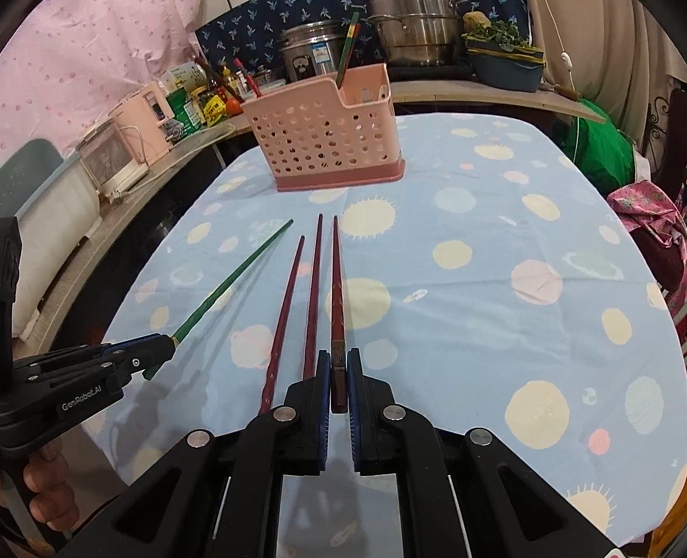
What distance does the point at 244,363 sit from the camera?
21.0cm

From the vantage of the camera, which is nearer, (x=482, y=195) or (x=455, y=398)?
(x=455, y=398)

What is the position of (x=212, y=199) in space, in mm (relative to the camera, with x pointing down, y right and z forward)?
(-145, -235, 450)

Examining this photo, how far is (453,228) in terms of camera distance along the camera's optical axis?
0.251 m

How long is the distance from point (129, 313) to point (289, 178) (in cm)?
29.8

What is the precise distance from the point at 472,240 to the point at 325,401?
210 mm

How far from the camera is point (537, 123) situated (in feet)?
1.770

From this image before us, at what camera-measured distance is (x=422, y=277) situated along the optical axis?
0.223 meters

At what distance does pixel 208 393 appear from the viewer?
19.7 centimetres

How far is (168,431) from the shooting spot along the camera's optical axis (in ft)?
0.585

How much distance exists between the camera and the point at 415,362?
178 millimetres

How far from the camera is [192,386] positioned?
0.205 m

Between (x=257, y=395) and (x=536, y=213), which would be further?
(x=536, y=213)

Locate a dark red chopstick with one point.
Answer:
[336,294]

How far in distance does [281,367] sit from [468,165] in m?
0.330

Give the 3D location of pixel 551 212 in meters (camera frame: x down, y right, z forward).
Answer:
(-0.074, 0.225, 0.234)

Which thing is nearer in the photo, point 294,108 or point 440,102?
point 294,108

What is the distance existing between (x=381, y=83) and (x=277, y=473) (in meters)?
0.375
